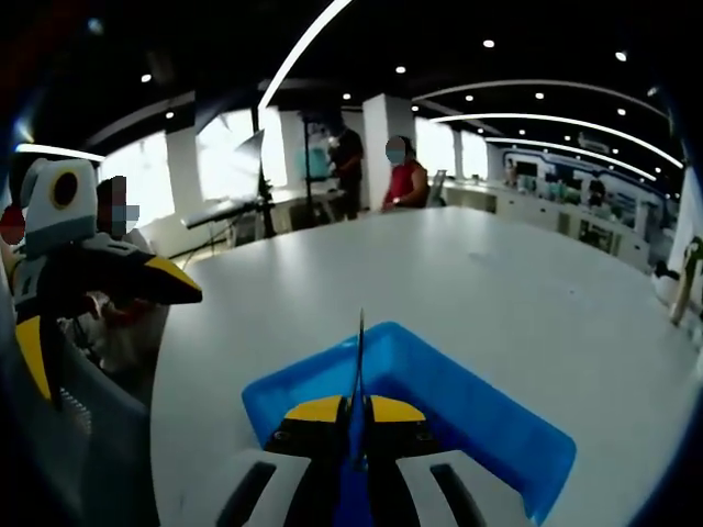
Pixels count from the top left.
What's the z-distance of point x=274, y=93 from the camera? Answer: About 2759 millimeters from the camera.
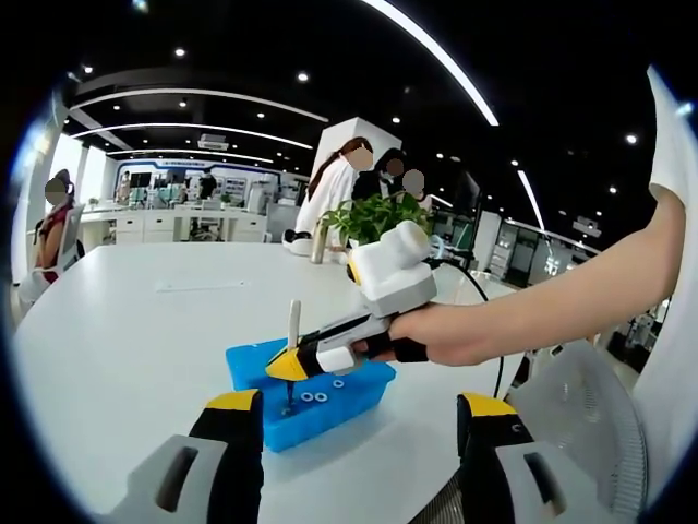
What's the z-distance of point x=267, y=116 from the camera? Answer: About 3032 millimeters from the camera.
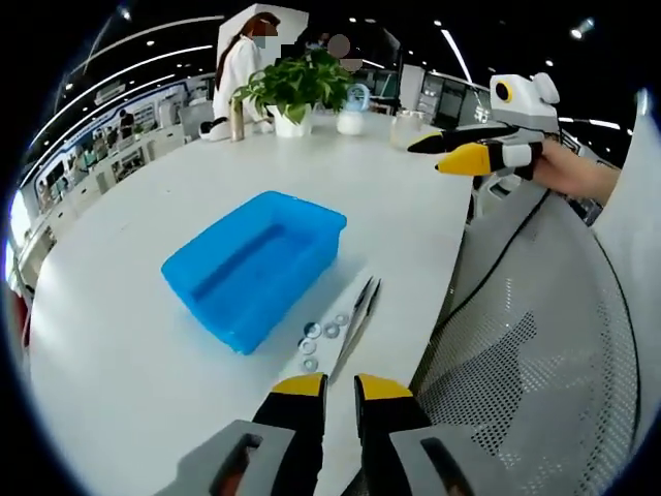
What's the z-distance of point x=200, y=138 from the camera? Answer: About 741 millimeters from the camera.
